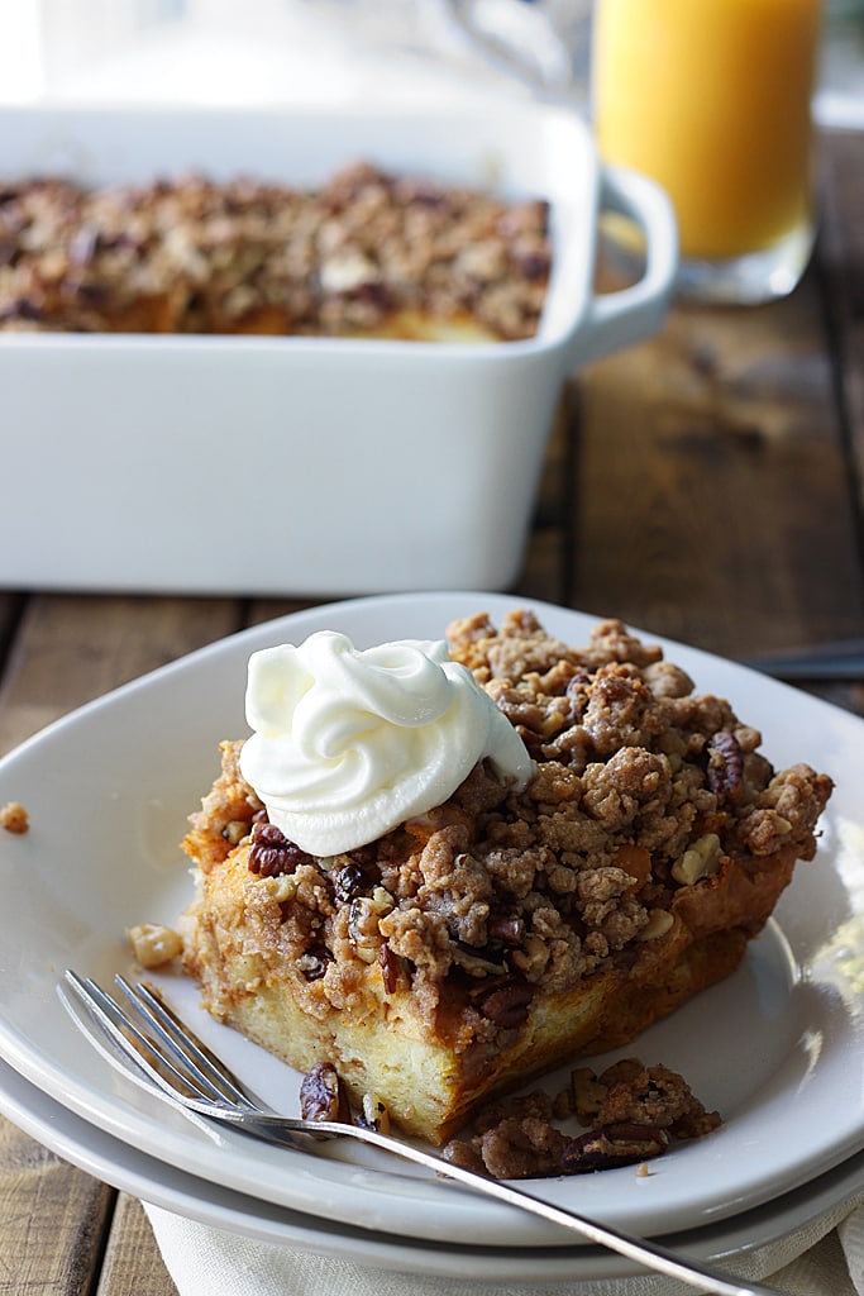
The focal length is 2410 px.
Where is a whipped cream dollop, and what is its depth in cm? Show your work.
Pixel: (367, 737)
Edge pixels: (242, 749), (511, 725)
Span in pixels = √((511 - 242)² + (749 - 725)²) = 270 px
Real span ≈ 4.3 cm
Depth = focal length · real span / span in pixels = 2410 · 4.3 / 270 = 38.4 cm
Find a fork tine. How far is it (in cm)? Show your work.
Pixel: (184, 1044)
Edge pixels: (117, 973), (249, 1108)
Span in pixels = √((249 - 117)² + (1108 - 973)²) = 189 px
Real span ≈ 3.1 cm
Depth = focal length · real span / span in pixels = 2410 · 3.1 / 189 = 39.5 cm
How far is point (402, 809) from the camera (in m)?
0.38
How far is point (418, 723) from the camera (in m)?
0.39
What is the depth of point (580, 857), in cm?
39.2
